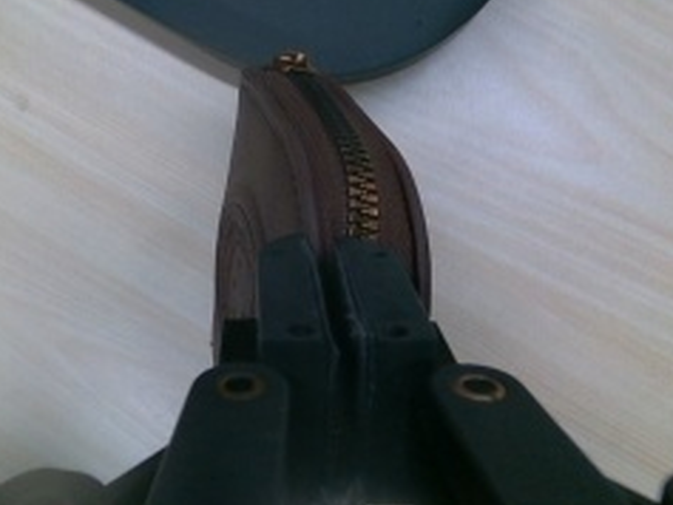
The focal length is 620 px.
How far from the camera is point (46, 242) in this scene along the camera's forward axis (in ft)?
0.79

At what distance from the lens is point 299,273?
0.10 m

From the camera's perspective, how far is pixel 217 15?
22.7cm

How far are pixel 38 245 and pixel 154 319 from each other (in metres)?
0.06

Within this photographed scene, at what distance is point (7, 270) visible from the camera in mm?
241

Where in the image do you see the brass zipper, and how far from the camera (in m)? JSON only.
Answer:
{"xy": [362, 180], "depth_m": 0.152}

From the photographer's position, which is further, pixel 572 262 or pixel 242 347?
pixel 572 262

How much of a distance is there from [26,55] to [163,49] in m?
0.06

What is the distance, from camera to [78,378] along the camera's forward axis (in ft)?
0.81

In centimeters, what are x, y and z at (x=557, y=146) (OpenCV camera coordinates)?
(8.0, -3.9, 23.6)

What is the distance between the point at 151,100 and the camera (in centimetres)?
23.3

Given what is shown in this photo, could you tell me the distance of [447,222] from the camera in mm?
240

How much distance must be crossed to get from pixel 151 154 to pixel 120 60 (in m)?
0.04

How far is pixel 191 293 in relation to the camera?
243 mm

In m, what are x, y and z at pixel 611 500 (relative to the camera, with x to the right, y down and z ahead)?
(0.024, 0.022, 0.057)

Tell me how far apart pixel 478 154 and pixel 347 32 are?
0.07 meters

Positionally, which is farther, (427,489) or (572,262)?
(572,262)

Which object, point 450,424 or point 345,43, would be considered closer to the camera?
point 450,424
